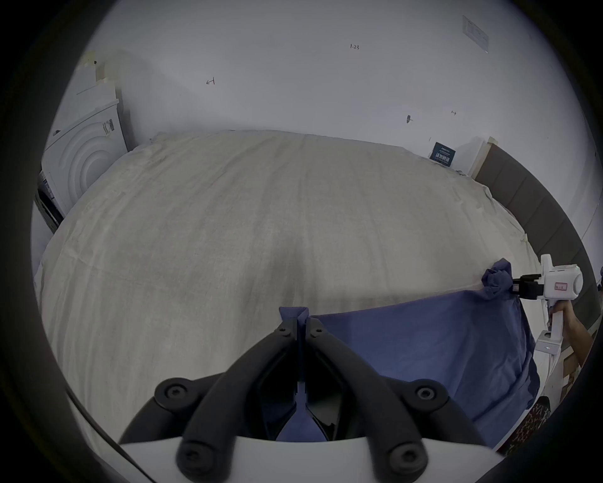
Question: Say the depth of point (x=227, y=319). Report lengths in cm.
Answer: 18.1 centimeters.

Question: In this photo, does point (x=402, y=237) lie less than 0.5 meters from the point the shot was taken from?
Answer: Yep.

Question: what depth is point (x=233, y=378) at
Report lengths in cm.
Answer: 5.0 centimeters.

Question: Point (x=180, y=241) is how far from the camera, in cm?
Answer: 24.1 centimeters.

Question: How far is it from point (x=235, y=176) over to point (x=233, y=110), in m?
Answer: 0.592 meters.

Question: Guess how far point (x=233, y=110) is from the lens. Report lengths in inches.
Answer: 26.2 inches.

